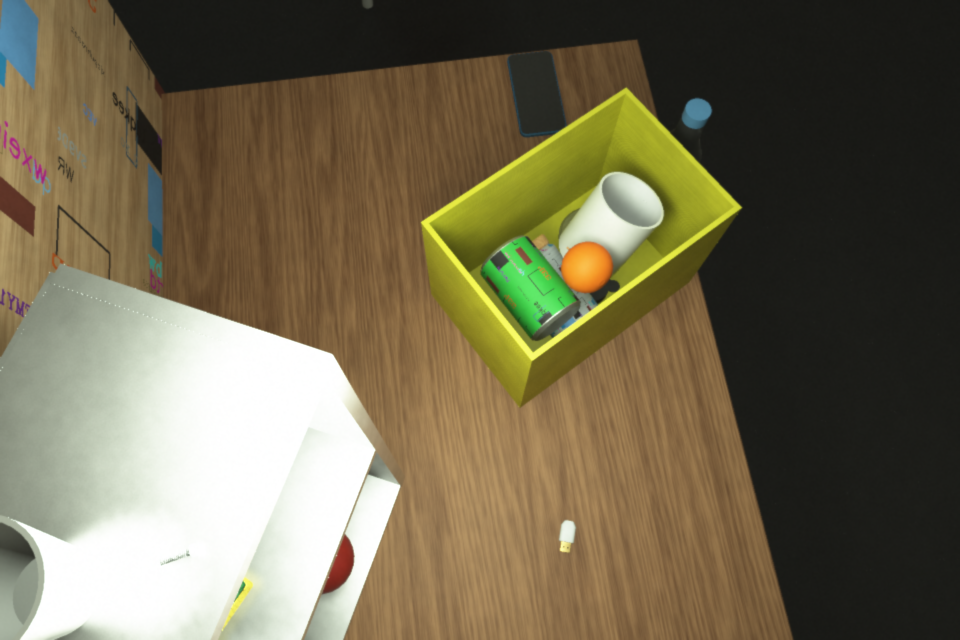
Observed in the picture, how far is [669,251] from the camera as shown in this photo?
3.437 ft

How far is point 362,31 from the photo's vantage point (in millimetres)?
1974

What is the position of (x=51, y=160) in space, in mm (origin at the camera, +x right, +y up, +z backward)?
(-440, 164, -782)

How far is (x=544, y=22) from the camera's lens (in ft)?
6.524

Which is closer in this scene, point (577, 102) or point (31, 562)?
point (31, 562)

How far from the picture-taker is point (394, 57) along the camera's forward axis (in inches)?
76.69

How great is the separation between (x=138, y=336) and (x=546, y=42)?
170.7 centimetres

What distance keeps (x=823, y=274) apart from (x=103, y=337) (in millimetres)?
1647

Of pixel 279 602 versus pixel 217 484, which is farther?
pixel 279 602

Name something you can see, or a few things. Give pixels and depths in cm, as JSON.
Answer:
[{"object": "mug", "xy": [610, 227], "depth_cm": 89.2}, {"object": "can", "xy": [529, 287], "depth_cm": 88.0}]

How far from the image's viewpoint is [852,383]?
1670 mm

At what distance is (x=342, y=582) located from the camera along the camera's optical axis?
874 mm

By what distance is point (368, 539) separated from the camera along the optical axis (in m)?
0.932

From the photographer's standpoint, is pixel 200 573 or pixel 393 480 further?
pixel 393 480

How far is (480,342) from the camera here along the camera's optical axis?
0.965 metres

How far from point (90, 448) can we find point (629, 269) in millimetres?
772

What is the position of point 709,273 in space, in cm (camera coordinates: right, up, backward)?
(52.8, 10.7, -175.5)

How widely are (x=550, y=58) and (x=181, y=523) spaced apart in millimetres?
950
